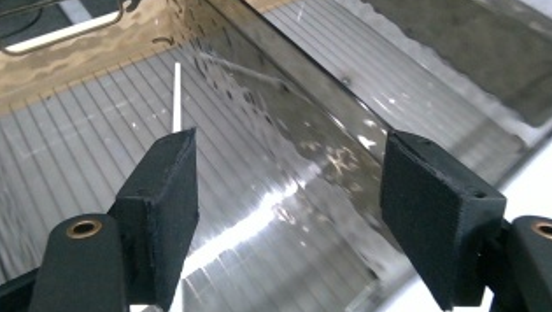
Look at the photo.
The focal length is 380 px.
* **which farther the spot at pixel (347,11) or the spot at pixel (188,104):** The spot at pixel (347,11)
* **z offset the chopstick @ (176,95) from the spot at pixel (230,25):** 5.4 cm
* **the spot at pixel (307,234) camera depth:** 23.5 cm
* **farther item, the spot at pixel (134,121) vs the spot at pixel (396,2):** The spot at pixel (396,2)
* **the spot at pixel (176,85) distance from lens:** 28.5 cm
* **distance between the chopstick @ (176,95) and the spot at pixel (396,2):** 21.5 cm
